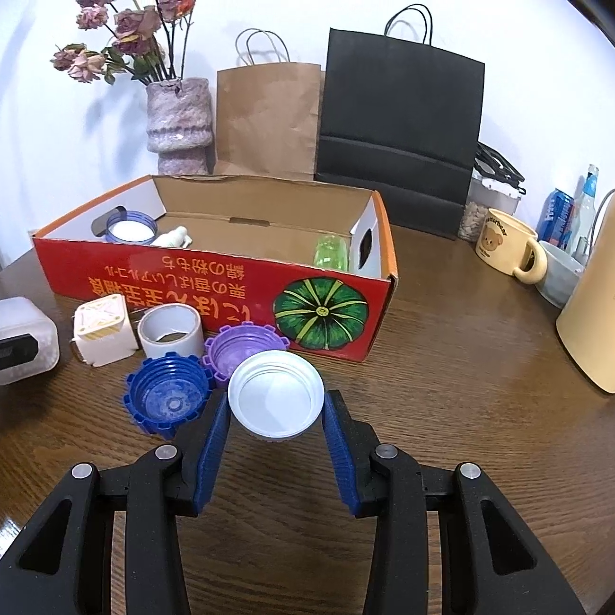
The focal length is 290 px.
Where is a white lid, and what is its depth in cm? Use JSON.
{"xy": [275, 393], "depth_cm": 11.7}
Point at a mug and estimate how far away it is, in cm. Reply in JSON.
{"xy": [505, 245], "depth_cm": 31.5}
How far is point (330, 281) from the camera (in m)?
0.16
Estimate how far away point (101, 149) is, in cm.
58.3
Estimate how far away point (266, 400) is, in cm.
11.4
